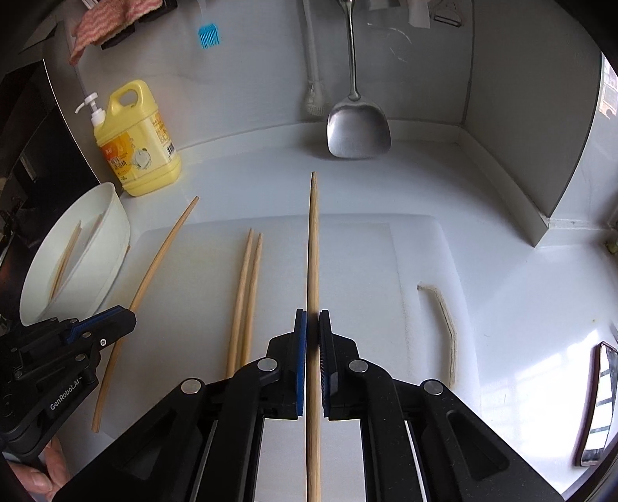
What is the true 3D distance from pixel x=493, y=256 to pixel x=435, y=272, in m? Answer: roughly 0.092 m
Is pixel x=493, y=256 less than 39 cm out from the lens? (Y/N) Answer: Y.
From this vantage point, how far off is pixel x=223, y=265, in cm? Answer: Looks like 23.4 cm.
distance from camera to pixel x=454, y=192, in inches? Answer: It's roughly 11.2 in from the lens.
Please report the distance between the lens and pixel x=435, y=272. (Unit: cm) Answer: Pixel x=435, y=272 sits about 20.2 cm away.
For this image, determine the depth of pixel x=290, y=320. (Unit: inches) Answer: Roughly 7.5 in.
